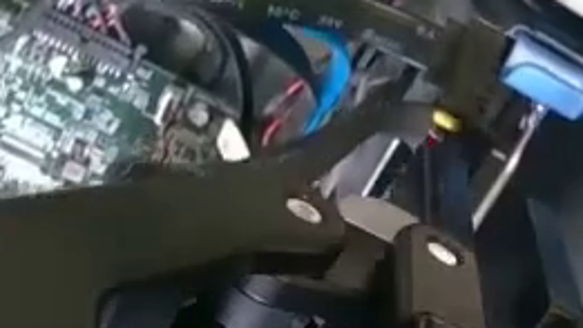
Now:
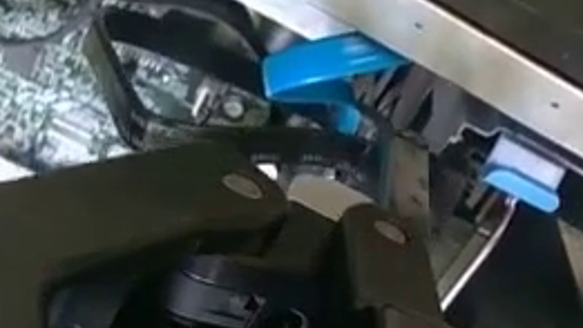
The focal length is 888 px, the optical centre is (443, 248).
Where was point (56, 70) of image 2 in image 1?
[7, 81]
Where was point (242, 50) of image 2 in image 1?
[207, 53]
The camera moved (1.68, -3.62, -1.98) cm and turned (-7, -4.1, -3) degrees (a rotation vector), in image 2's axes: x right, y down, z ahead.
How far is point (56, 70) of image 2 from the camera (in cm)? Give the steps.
Same point in image 1: (7, 81)
Lens distortion: small
Corrected for the turn = (7, 81) rotated by (7, 4.1, 3) degrees = (83, -49)
Disparity in y = -49 - 70 = -119 px
Pixels from centre = -49 - 248 = -297 px
Depth = (focal length · move down - pixels from centre · move ahead) / disparity = (888 · (-3.62) - (-297) · (-1.98)) / (-119) = (-3214.56 - 588.06) / (-119) = -3802.62 / (-119) = 32.0 cm
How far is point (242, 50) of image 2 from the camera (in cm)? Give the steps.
Same point in image 1: (207, 53)
Lens distortion: small
Corrected for the turn = (207, 53) rotated by (7, 4.1, 3) degrees = (280, -71)
Disparity in y = -71 - 50 = -121 px
Pixels from centre = -71 - 248 = -319 px
Depth = (focal length · move down - pixels from centre · move ahead) / disparity = (888 · (-3.62) - (-319) · (-1.98)) / (-121) = (-3214.56 - 631.62) / (-121) = -3846.18 / (-121) = 31.8 cm
